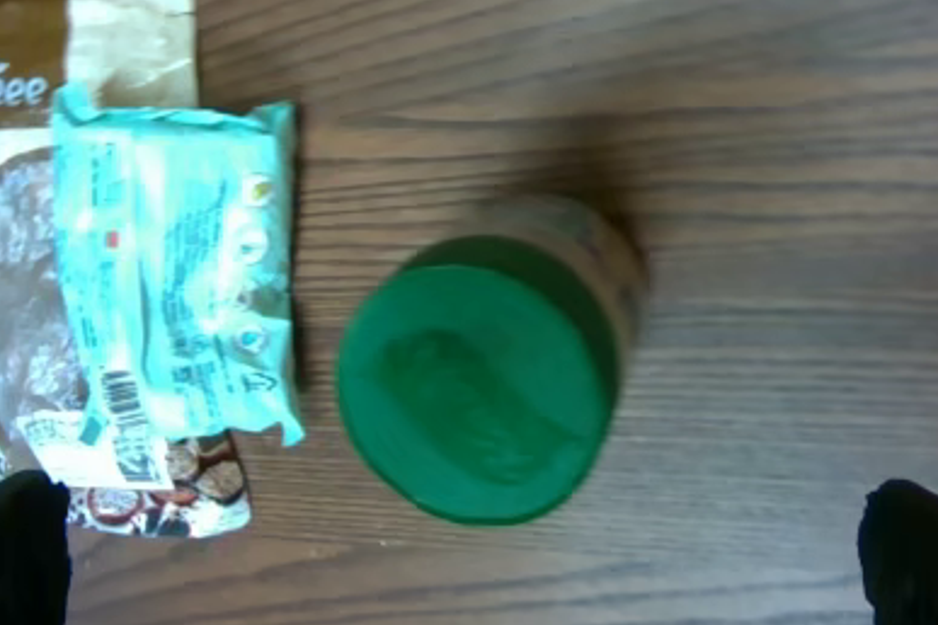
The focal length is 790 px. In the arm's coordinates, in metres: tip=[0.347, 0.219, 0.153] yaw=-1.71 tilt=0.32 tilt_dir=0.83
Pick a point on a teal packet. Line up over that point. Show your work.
Teal packet: pixel (168, 175)
Going straight down, the gripper lands at: (601, 274)
Error right in the image ≈ -0.136 m
Error up in the image ≈ 0.014 m
Image right, in the arm's axes = (cos(yaw), sin(yaw)) = (cos(-1.71), sin(-1.71)) = (-0.139, -0.990)
Image up, in the arm's axes = (-sin(yaw), cos(yaw)) = (0.990, -0.139)
Move = error right × image right + error up × image up = -0.136 × (-0.139, -0.990) + 0.014 × (0.990, -0.139) = (0.033, 0.133) m
Target = tip + move = (0.347, 0.219) + (0.033, 0.133) = (0.380, 0.352) m
Distance to move = √(0.033² + 0.133²) = 0.137 m
Lined up before the move (within 0.02 m)? 0.137 ≥ 0.02, so no
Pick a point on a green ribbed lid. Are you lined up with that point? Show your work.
Green ribbed lid: pixel (481, 354)
Going straight down, the gripper lands at: (601, 274)
Error right in the image ≈ -0.023 m
Error up in the image ≈ -0.013 m
Image right, in the arm's axes = (cos(yaw), sin(yaw)) = (cos(-1.71), sin(-1.71)) = (-0.139, -0.990)
Image up, in the arm's axes = (-sin(yaw), cos(yaw)) = (0.990, -0.139)
Move = error right × image right + error up × image up = -0.023 × (-0.139, -0.990) + (-0.013) × (0.990, -0.139) = (-0.010, 0.025) m
Target = tip + move = (0.347, 0.219) + (-0.010, 0.025) = (0.337, 0.244) m
Distance to move = √((-0.010)² + 0.025²) = 0.027 m
Lined up (within 0.02 m)? 0.027 ≥ 0.02, so no
